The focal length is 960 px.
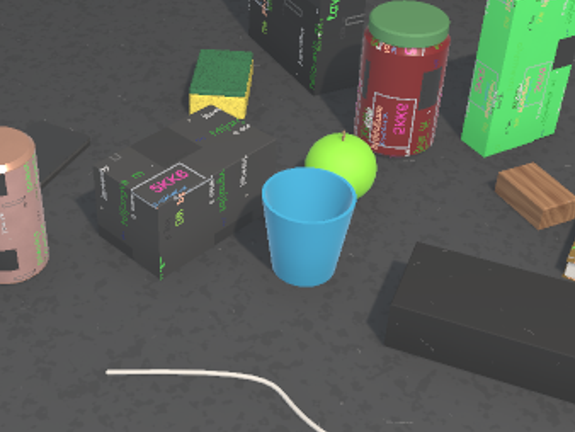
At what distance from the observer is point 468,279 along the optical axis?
0.766 metres

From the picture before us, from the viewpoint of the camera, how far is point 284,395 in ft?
2.350

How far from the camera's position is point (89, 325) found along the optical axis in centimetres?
76.5

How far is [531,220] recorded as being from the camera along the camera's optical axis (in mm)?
896

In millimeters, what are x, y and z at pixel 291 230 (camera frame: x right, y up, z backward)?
(3, -12, -769)

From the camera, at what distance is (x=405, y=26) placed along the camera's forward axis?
90.1cm

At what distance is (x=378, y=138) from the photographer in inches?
37.79

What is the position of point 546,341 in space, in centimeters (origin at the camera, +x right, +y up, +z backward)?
(18.7, -9.0, -71.8)

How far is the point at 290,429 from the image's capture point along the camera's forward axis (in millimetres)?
696

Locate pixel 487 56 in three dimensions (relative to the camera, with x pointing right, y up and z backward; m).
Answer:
(0.190, 0.152, -0.932)

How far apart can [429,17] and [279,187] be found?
0.238 meters

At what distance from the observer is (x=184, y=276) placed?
0.818m

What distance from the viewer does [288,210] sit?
833 mm
